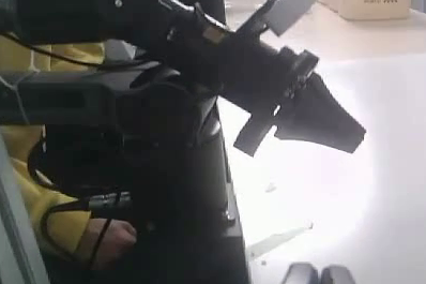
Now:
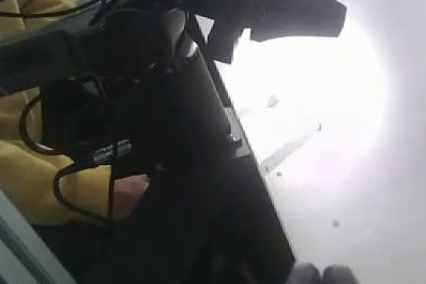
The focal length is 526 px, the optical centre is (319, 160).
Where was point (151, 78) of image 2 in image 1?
[171, 146]
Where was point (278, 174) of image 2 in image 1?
[263, 262]
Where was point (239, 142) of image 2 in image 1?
[232, 221]
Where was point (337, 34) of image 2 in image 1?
[352, 151]
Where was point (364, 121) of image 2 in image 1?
[354, 232]
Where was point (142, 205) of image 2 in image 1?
[124, 261]
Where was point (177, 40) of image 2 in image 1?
[205, 118]
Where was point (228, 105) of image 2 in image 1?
[229, 182]
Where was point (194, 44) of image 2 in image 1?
[218, 125]
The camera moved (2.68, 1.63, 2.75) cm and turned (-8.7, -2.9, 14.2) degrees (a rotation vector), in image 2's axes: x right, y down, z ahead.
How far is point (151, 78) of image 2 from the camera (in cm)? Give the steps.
Match in image 1: (171, 146)
Lens distortion: small
Without the rotation = (171, 146) rotated by (8.7, 2.9, -14.2) degrees = (189, 100)
Shift in x = 189 − 151 = 38 px
Pixels from centre = 189 − 319 = -130 px
Depth = (focal length × move right − pixels from centre × move ahead) ÷ shift = (526 × 2.68 − (-130) × 2.75) ÷ 38 = (1409.68 − (-357.5)) ÷ 38 = 1767.18 ÷ 38 = 46.5 cm
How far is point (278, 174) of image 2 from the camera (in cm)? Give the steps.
Match in image 1: (263, 262)
Lens distortion: small
Without the rotation = (263, 262) rotated by (8.7, 2.9, -14.2) degrees = (307, 189)
Shift in x = 307 − 278 = 29 px
Pixels from centre = 307 − 319 = -12 px
Depth = (focal length × move right − pixels from centre × move ahead) ÷ shift = (526 × 2.68 − (-12) × 2.75) ÷ 29 = (1409.68 − (-33)) ÷ 29 = 1442.68 ÷ 29 = 49.7 cm
